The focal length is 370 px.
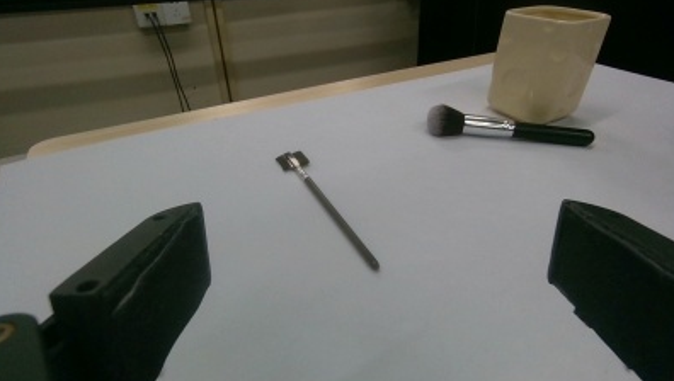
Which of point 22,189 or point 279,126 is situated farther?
point 279,126

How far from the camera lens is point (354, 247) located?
0.254 m

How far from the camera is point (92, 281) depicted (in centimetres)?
6.2

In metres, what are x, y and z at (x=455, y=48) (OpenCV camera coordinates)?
(0.452, -0.543, 1.404)

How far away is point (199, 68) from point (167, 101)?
0.571 feet

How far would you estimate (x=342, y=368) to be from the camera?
183 millimetres

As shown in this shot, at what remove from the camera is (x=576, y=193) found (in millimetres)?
303

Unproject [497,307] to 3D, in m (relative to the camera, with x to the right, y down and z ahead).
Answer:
(0.093, 0.068, 0.212)

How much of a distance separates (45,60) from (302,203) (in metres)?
1.313

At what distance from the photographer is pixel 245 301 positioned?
0.218 meters

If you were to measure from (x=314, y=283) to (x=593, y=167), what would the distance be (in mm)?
284

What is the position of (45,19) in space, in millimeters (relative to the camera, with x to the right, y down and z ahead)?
(-880, -516, 1123)

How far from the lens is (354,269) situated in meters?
0.237

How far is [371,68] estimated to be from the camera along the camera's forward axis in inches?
71.48

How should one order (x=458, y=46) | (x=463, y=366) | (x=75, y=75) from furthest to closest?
(x=458, y=46), (x=75, y=75), (x=463, y=366)

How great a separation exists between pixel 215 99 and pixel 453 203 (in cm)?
140.9

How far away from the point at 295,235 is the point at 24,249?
189 millimetres

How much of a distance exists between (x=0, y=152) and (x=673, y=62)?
1.909 meters

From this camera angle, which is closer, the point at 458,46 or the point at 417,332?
the point at 417,332

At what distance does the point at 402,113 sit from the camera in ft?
1.445

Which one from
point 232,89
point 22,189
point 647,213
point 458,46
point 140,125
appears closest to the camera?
point 647,213

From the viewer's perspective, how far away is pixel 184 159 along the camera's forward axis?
1.168ft

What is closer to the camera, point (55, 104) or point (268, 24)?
point (55, 104)
